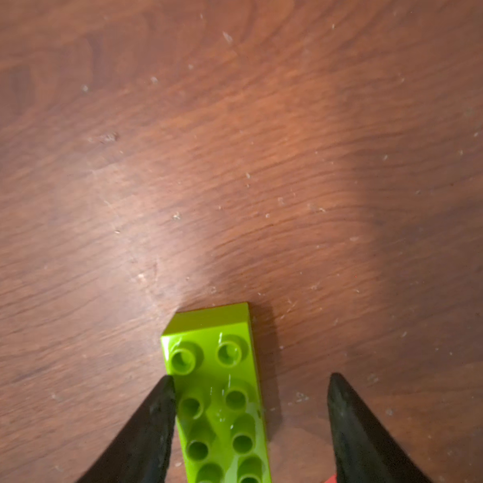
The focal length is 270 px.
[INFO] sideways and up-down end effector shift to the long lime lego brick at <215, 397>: left by 0.6 inches / down by 0.1 inches
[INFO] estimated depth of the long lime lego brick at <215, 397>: 3.8 inches
